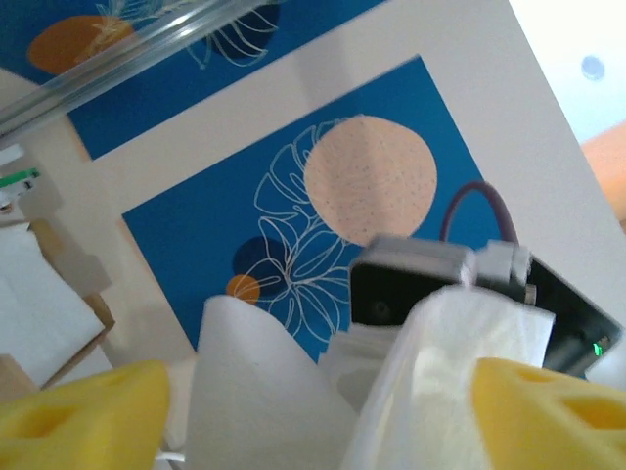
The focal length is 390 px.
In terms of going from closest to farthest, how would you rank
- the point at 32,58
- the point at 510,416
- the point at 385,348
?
the point at 510,416 < the point at 385,348 < the point at 32,58

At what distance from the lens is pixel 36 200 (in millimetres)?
700

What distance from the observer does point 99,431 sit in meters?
0.07

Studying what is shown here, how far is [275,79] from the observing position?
2.275ft

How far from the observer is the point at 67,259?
0.70 m

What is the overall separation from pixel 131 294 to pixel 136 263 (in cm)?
5.7

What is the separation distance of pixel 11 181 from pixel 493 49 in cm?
74.9

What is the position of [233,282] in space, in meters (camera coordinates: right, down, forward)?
(-0.147, 0.088, 0.705)

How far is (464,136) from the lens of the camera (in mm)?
694

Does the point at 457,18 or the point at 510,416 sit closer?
the point at 510,416

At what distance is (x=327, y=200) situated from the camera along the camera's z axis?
700mm

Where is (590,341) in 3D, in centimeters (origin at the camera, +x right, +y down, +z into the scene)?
(13.0, 5.0, 17.9)

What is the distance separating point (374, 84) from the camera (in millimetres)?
694

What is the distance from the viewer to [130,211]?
701 mm

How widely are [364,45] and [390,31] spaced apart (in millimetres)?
54

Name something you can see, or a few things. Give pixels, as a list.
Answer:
- napkin (255, 393)

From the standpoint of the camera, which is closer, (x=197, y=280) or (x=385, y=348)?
(x=385, y=348)

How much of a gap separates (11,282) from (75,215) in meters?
0.20
